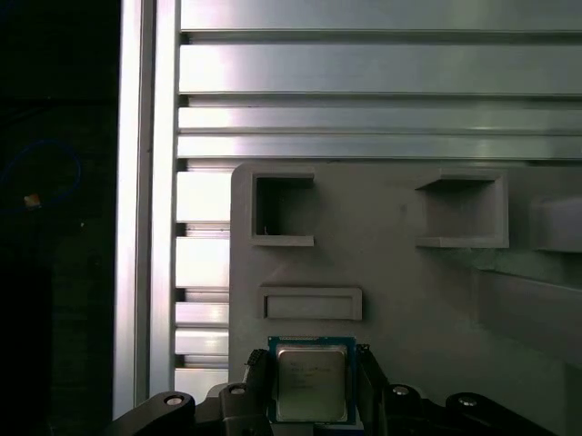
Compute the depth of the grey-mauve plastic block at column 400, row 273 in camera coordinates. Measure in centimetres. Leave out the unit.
21.0
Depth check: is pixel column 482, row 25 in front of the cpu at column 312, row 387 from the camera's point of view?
no
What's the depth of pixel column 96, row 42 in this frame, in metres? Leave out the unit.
1.103
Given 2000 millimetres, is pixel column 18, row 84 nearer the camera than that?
yes
